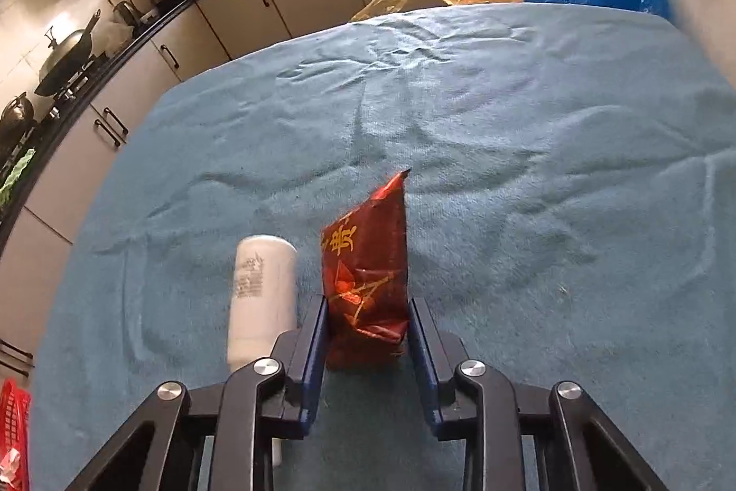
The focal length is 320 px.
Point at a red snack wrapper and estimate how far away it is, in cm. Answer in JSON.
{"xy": [363, 246], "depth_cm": 11.5}
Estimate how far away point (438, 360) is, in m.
0.08
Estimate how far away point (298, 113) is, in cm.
23.8
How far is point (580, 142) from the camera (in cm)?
15.0
